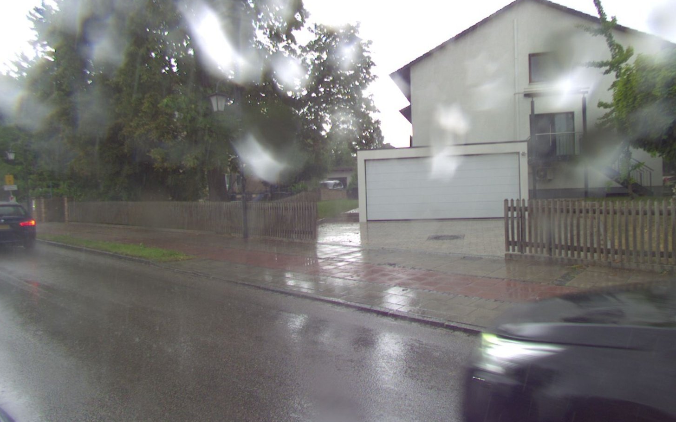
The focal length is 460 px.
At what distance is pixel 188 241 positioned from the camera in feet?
55.4

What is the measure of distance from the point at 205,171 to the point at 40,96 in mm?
8701

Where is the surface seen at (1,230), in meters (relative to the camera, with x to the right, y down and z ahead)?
(-8.82, 0.49, 12.93)

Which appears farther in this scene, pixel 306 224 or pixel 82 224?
pixel 82 224

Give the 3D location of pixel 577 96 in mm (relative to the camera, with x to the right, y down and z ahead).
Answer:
(10870, -5056, 20122)

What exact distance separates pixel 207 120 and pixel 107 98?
6964mm

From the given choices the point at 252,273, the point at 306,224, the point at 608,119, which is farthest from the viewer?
the point at 608,119

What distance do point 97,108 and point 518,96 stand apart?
18.6m

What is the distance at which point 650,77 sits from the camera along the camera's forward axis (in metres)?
9.73

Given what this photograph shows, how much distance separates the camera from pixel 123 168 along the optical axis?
21.3 m

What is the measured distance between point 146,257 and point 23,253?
5135 mm

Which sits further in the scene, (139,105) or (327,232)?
(139,105)

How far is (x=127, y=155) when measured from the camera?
19854 mm

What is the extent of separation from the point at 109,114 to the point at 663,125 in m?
20.6

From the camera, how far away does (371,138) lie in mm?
19571

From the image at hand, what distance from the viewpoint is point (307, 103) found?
20.8 m

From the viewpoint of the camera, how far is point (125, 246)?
44.5 feet

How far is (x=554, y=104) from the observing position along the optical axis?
2044cm

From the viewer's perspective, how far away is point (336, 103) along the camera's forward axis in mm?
18888

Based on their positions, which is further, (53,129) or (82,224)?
(82,224)

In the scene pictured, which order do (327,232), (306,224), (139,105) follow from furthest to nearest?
1. (139,105)
2. (327,232)
3. (306,224)

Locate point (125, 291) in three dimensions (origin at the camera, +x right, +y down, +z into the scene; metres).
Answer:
(-9.14, 3.36, 20.90)

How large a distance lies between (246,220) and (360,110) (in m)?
8.61
